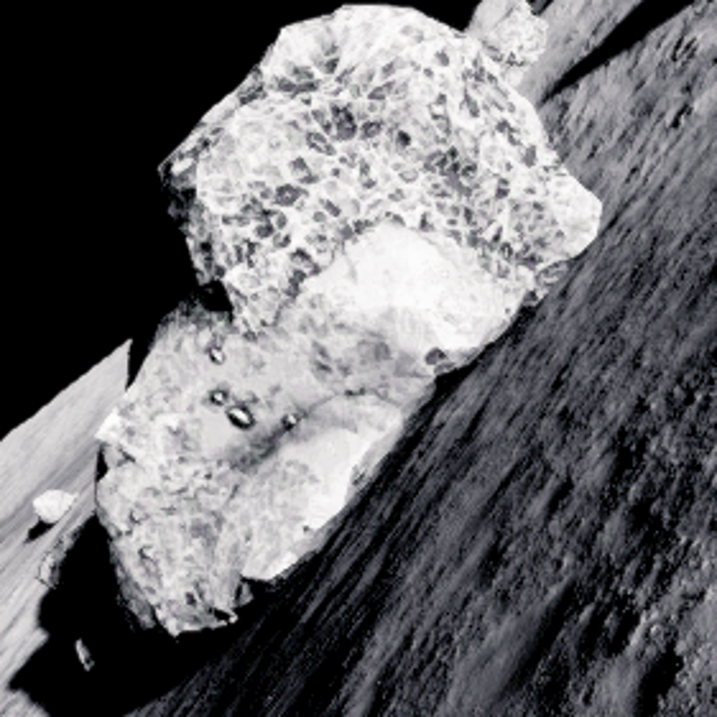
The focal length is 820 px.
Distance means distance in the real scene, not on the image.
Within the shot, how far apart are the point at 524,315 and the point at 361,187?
4769mm

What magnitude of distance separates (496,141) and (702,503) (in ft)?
36.9

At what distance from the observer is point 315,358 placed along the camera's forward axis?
1636 centimetres

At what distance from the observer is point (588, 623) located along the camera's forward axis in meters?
6.75

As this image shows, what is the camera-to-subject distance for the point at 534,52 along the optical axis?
4008cm

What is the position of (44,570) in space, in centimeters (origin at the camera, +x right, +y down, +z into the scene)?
(-875, 626, 2558)

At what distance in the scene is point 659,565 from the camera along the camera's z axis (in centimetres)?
648

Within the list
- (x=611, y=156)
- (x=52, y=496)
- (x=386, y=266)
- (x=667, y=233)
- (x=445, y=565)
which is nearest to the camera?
(x=445, y=565)

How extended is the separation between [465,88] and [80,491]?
4319 centimetres

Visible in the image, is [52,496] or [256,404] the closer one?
[256,404]

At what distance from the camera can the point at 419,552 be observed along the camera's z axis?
12.3m

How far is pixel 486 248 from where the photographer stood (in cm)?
1675

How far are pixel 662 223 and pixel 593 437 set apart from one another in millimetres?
6489

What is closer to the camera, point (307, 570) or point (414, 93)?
point (414, 93)

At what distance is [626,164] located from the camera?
66.7 feet

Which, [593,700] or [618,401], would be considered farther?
[618,401]

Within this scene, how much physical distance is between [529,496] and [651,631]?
4.39m

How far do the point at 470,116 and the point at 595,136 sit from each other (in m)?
10.8

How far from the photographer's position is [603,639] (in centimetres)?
636

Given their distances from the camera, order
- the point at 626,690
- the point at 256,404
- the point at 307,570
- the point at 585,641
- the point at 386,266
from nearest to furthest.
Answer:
the point at 626,690
the point at 585,641
the point at 386,266
the point at 256,404
the point at 307,570

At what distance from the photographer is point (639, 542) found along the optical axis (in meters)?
7.06

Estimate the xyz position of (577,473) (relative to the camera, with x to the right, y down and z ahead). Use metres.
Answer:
(2.67, 1.39, 9.48)

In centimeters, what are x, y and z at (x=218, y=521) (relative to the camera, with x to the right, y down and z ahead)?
(-276, 347, 1779)
